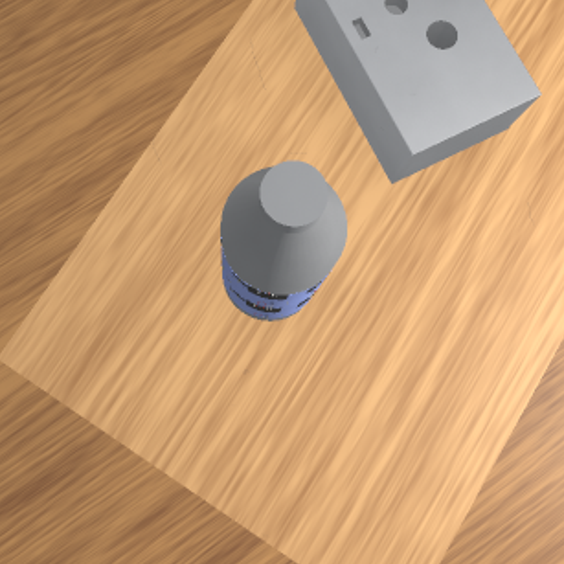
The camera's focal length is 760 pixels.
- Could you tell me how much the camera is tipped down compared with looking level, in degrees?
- About 80°.
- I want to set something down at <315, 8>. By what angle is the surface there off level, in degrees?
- About 90°.
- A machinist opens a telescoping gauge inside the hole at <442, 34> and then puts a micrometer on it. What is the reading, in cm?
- About 2.1 centimeters.
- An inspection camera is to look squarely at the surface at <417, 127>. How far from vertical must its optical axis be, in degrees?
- About 0°.
